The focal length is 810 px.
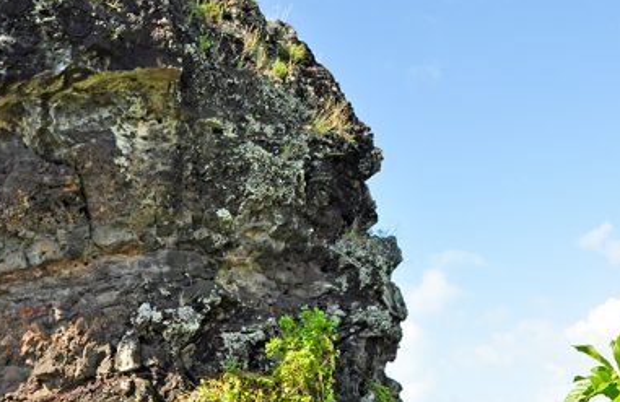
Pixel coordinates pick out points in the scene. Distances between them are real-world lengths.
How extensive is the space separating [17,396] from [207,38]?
4.94 meters

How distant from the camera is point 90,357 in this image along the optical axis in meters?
9.02

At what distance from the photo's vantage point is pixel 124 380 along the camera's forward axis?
8778 mm

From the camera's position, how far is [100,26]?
31.3ft

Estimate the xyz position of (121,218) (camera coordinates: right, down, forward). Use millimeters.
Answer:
(-2174, 209, 9445)

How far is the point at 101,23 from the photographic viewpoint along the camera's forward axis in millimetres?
9544

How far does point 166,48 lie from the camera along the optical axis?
9.71 meters

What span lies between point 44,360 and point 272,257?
2.87 metres

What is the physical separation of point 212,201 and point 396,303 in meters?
2.75

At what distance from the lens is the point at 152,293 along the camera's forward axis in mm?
9252

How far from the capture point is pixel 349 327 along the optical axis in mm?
9834

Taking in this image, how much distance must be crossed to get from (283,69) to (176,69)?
196cm

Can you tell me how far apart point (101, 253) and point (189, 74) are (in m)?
2.41

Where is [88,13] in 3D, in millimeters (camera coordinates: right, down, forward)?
(-2574, -2178, 9591)

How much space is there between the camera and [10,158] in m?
9.61

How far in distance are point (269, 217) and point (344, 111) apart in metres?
2.31

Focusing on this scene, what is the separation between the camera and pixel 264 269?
1002 centimetres

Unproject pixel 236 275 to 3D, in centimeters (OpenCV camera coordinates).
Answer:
(-88, 91, 985)

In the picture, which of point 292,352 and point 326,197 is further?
point 326,197
